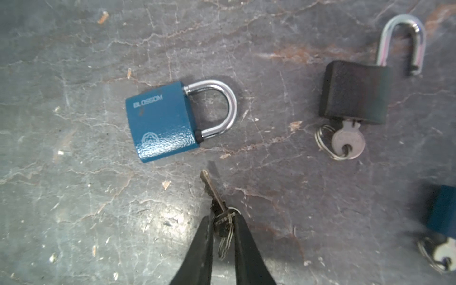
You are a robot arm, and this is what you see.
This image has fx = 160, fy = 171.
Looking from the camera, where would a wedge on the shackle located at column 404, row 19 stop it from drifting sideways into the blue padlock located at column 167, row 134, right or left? left
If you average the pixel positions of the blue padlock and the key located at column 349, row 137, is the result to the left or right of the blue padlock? right
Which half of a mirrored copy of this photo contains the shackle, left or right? left
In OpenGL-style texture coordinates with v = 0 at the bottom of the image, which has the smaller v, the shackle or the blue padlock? the blue padlock
